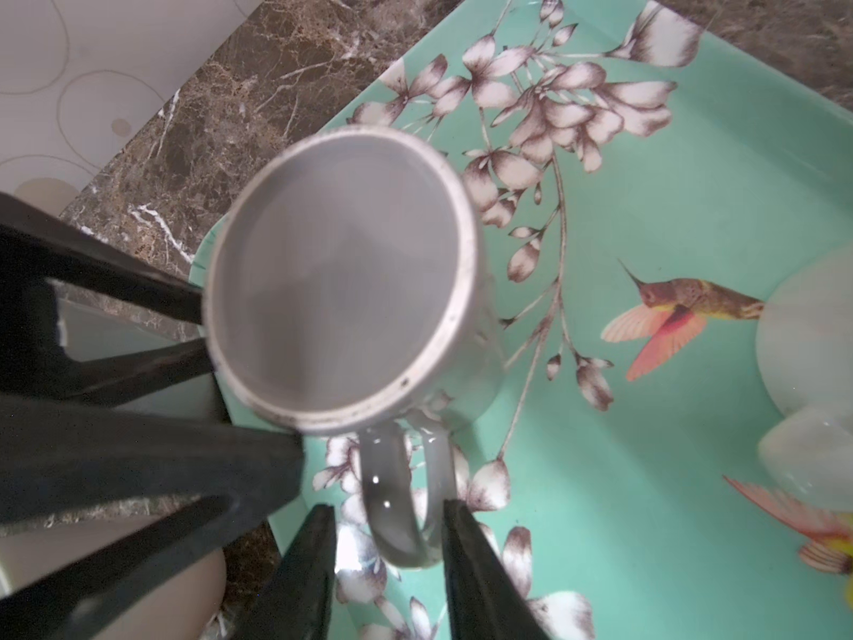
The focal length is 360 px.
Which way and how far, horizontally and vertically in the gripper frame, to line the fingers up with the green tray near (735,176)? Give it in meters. Right by 0.164 m, up by 0.067 m
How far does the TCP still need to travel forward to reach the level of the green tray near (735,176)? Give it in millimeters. 113 mm
